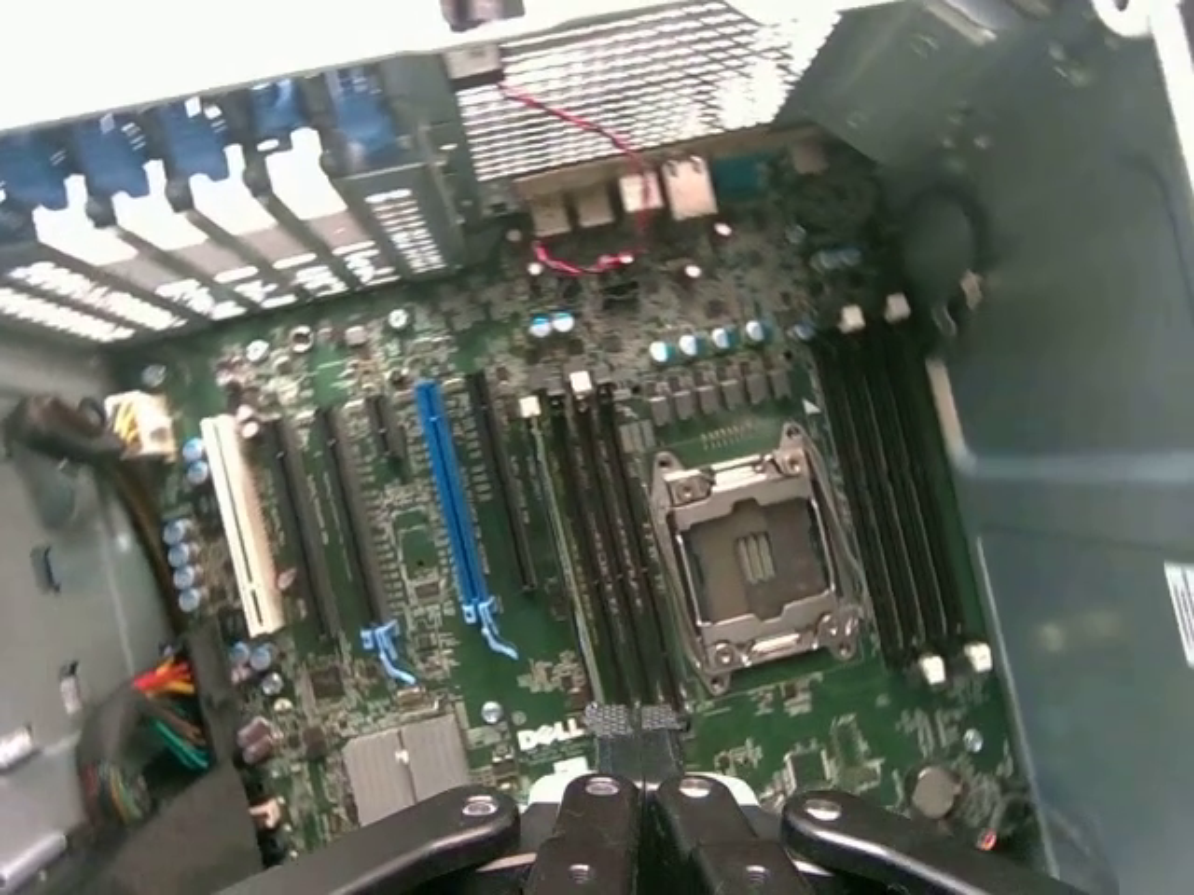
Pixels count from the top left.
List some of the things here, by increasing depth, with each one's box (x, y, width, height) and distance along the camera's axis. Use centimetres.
- black cable bundle: [4, 395, 181, 239], 23.4 cm
- white PCI slot: [200, 414, 85, 224], 28.4 cm
- black PCIe slot: [263, 420, 78, 216], 29.0 cm
- black PCIe slot: [313, 408, 77, 215], 29.2 cm
- black PCIe slot: [366, 395, 41, 79], 29.3 cm
- blue PCIe slot: [414, 382, 105, 278], 29.3 cm
- green computer motherboard: [125, 158, 895, 694], 29.6 cm
- black PCIe slot: [465, 373, 72, 220], 29.7 cm
- red wire: [500, 84, 151, 192], 30.0 cm
- black PCIe slot: [539, 392, 107, 313], 30.2 cm
- black PCIe slot: [573, 397, 93, 308], 30.3 cm
- silver CPU socket: [651, 423, 211, 269], 30.9 cm
- black PCIe slot: [815, 336, 107, 332], 31.4 cm
- black PCIe slot: [851, 324, 99, 330], 31.5 cm
- black PCIe slot: [886, 324, 80, 321], 31.7 cm

